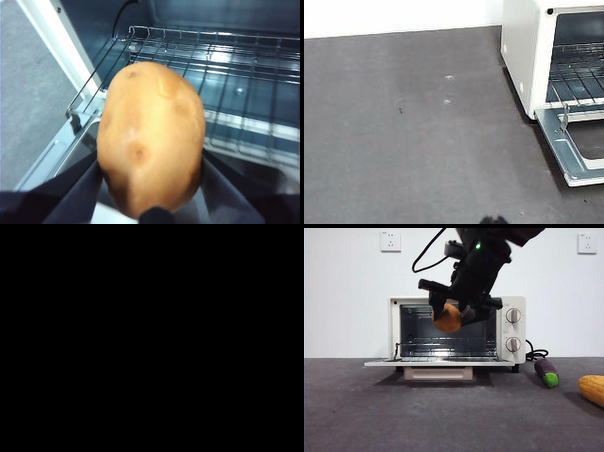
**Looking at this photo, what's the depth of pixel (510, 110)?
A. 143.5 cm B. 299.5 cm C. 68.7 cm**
C.

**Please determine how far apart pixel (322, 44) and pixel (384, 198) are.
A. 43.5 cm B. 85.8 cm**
A.

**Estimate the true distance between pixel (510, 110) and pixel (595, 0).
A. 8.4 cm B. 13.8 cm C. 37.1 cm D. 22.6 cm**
D.

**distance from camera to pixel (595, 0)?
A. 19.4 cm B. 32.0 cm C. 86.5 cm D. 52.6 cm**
D.

